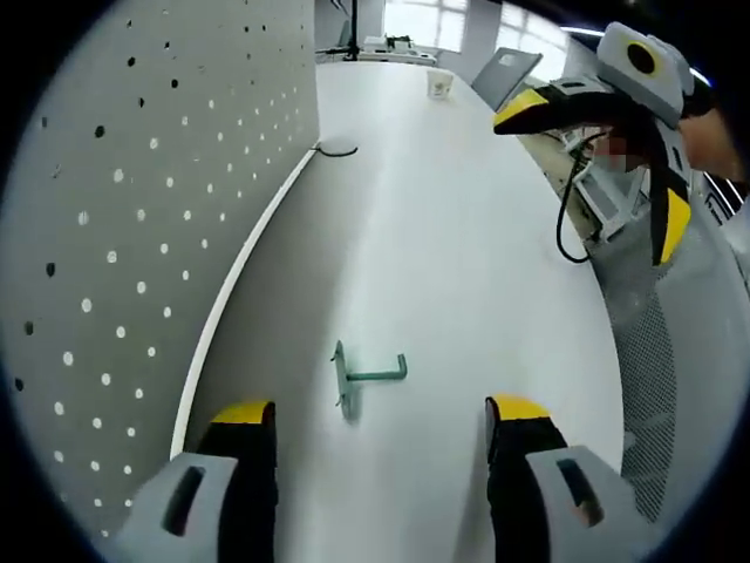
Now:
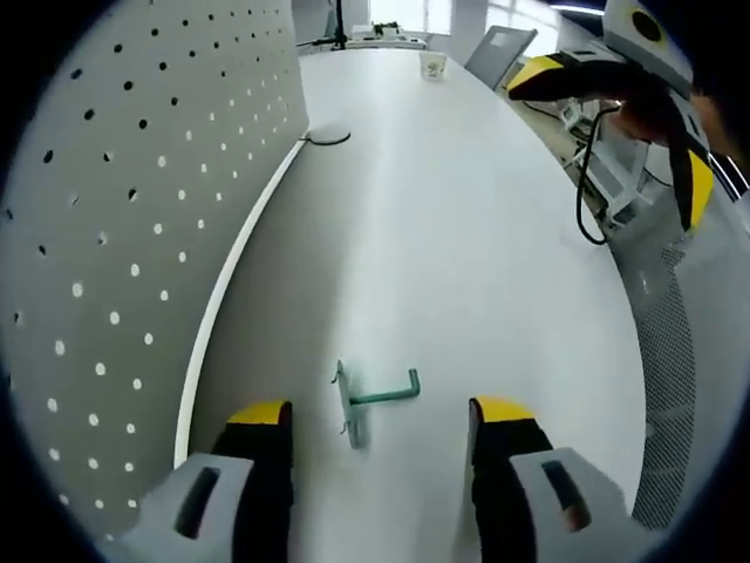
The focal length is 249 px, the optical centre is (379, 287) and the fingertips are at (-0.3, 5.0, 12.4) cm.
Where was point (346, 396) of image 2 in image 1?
[343, 373]
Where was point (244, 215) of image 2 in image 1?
[248, 228]
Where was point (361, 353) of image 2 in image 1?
[357, 338]
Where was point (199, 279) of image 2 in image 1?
[201, 294]
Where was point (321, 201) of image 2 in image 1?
[327, 210]
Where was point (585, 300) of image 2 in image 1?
[563, 311]
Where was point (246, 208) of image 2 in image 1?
[254, 217]
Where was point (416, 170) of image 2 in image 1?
[416, 185]
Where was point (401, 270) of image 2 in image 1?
[396, 272]
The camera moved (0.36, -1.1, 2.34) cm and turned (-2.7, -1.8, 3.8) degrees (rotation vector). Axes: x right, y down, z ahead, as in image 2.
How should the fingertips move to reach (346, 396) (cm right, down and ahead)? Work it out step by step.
Same point in image 1: (343, 373)
Lens distortion: too large to triangulate
Estimated depth ≈ 11.4 cm
Right of the camera ≈ -1.6 cm
Down from the camera ≈ 5.4 cm
From the fingertips = (right, down, depth) - fingertips = (-1.6, 5.4, 11.4) - (-0.3, 5.0, 12.4) = (-1.3, 0.4, -1.0) cm
Between the fingers? yes
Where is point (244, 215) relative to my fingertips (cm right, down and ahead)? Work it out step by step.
Same point in image 1: (248, 228)
Lens distortion: too large to triangulate
Estimated depth ≈ 17.3 cm
Right of the camera ≈ -10.9 cm
Down from the camera ≈ -5.8 cm
From the fingertips = (right, down, depth) - fingertips = (-10.9, -5.8, 17.3) - (-0.3, 5.0, 12.4) = (-10.6, -10.8, 4.9) cm
Between the fingers? no
